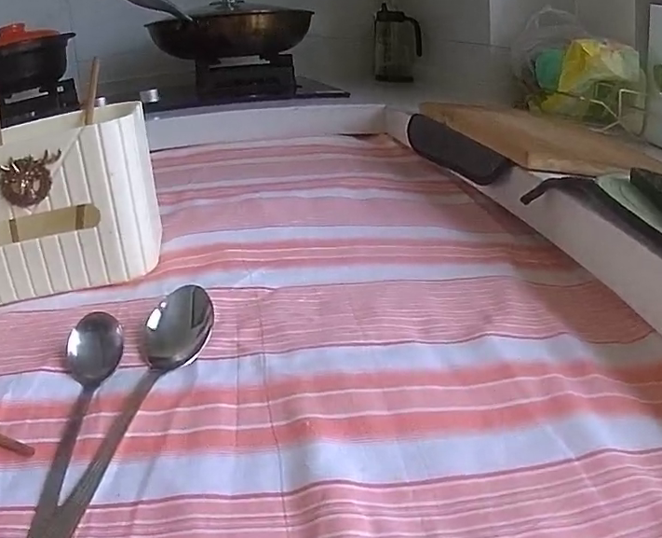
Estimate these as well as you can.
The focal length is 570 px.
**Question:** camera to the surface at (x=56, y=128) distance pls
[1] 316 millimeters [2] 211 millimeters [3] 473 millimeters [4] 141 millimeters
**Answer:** [3] 473 millimeters

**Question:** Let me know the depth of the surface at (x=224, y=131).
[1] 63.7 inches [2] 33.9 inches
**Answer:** [2] 33.9 inches

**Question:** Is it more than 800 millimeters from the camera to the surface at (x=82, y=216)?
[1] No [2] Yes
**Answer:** [1] No

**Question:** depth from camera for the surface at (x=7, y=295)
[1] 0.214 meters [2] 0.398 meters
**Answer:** [2] 0.398 meters

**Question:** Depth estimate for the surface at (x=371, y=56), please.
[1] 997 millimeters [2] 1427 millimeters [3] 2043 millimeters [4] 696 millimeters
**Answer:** [2] 1427 millimeters

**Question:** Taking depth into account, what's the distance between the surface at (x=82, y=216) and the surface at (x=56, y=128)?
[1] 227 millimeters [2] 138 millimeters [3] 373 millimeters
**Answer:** [2] 138 millimeters

